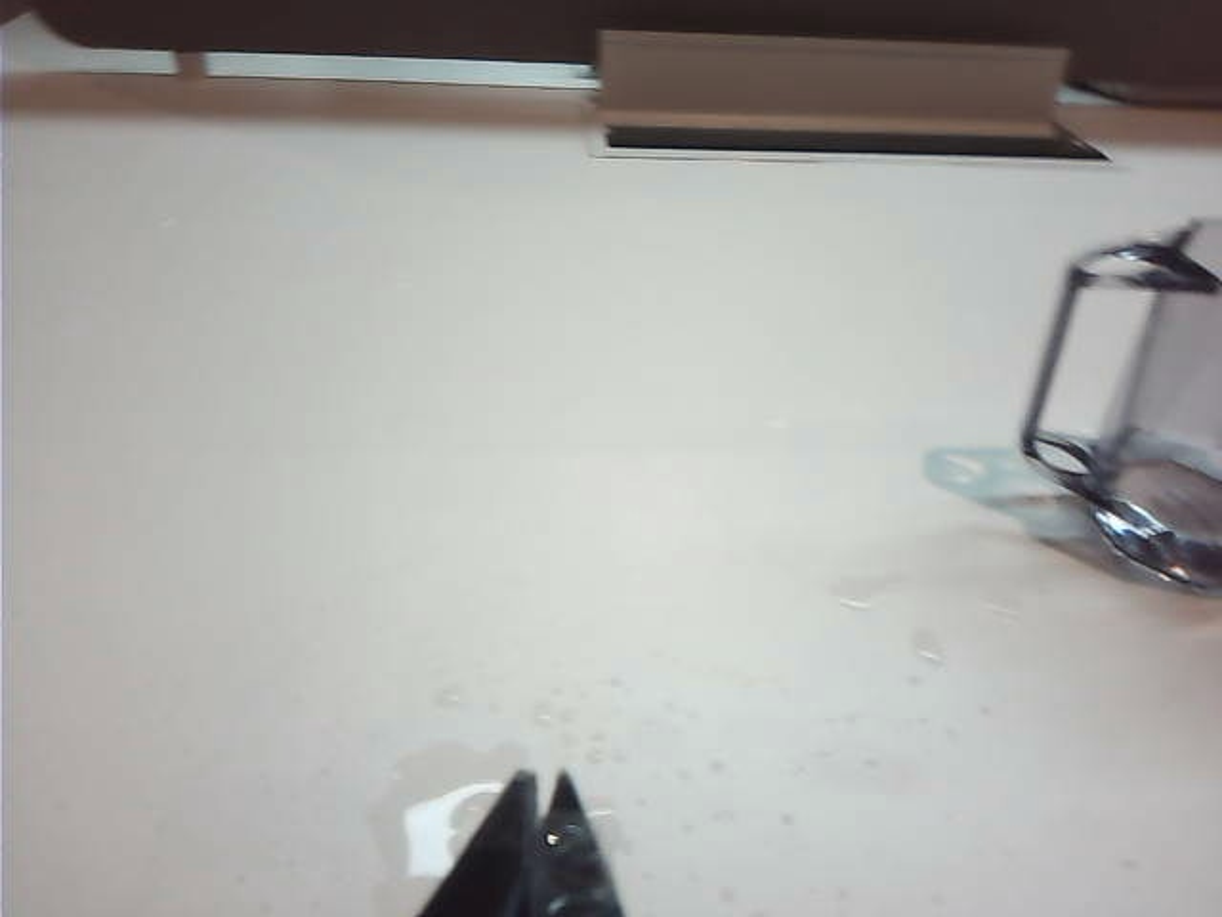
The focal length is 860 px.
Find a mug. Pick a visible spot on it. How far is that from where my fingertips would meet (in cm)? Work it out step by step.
Where the fingertips would meet: at (542, 808), depth ≈ 9.5 cm
Mug: at (1137, 430), depth ≈ 28.4 cm
Forward = object depth - fingertip depth = 28.4 - 9.5 = 18.9 cm
Right of the fingertips ≈ 17.5 cm
Down from the fingertips ≈ -4.8 cm
Straight-line distance = sqrt(forward^2 + right^2 + down^2) = sqrt(18.9^2 + 17.5^2 + (-4.8)^2) = 26.2 cm
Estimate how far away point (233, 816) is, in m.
0.21
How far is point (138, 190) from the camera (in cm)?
51.2
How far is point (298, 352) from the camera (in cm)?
38.3
